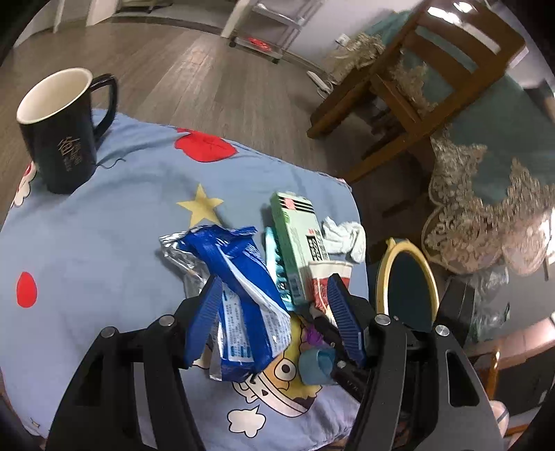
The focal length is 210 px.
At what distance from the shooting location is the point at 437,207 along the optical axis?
1.284ft

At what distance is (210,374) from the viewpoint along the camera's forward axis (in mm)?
150

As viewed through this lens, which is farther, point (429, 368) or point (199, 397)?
point (199, 397)

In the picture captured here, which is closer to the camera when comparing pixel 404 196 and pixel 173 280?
pixel 173 280

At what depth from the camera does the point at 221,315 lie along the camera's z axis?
164 millimetres

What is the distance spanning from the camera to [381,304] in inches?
10.71

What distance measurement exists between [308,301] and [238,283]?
0.273 ft

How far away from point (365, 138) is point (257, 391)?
1.394 metres

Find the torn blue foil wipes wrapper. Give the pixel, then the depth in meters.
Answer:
(239, 295), 0.178 meters

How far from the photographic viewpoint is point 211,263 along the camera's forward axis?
0.172 m

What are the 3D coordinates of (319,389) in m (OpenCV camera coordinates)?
(0.054, 0.199, 0.202)

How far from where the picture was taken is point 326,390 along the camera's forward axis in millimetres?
206

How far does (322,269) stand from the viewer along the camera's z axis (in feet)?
0.709

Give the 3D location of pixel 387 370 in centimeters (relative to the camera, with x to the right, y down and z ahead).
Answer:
(3.5, 4.4, 4.8)

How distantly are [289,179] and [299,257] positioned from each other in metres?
0.136

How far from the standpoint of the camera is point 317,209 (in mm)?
316

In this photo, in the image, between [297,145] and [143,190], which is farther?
[297,145]

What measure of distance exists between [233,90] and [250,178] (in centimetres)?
69.5
